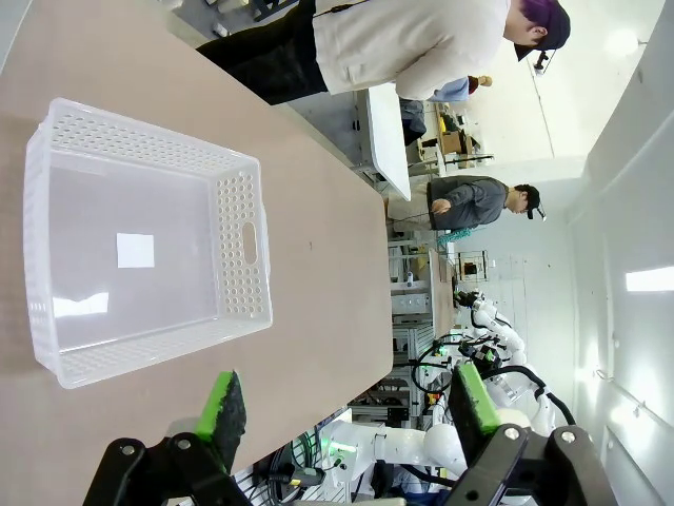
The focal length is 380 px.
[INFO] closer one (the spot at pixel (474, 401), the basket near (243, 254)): The spot at pixel (474, 401)
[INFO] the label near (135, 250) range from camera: 36.4 cm
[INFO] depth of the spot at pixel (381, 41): 80.9 cm
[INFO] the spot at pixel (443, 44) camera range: 78.4 cm
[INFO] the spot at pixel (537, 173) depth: 392.5 cm
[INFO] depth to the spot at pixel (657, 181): 234.7 cm
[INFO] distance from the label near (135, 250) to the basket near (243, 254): 14.4 cm
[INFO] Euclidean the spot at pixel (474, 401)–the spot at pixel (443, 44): 89.9 cm
